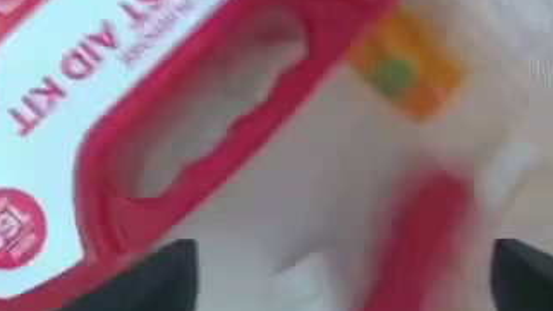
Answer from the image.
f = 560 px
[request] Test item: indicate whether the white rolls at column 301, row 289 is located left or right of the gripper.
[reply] left
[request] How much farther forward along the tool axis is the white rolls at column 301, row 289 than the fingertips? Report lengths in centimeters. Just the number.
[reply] 17.2
